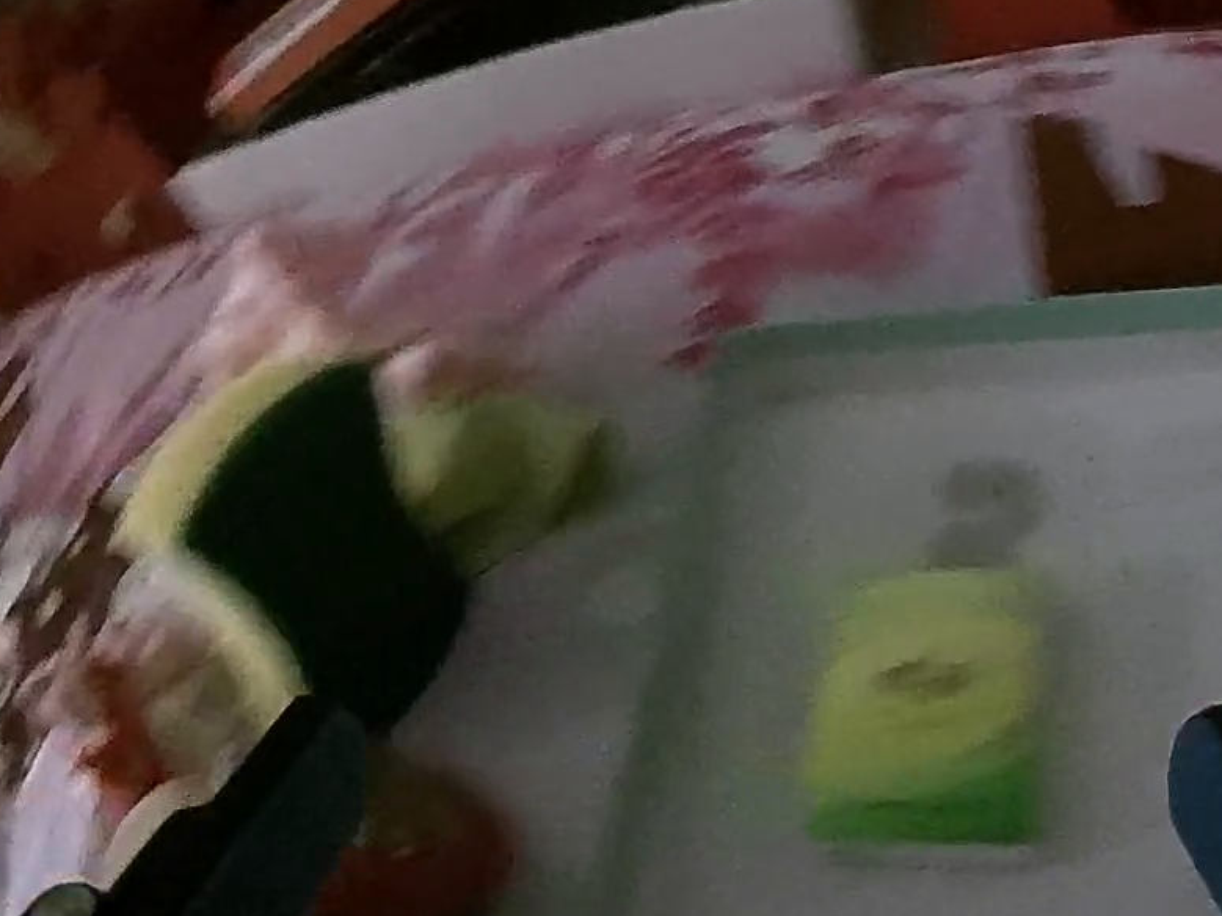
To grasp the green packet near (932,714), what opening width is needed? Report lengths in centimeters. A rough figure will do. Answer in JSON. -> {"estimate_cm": 5}
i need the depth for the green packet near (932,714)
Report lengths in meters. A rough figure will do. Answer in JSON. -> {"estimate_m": 0.19}
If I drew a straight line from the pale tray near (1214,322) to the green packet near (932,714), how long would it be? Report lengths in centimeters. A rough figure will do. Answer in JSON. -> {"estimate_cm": 14}
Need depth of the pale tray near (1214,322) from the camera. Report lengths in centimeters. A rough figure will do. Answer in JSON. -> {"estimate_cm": 24}
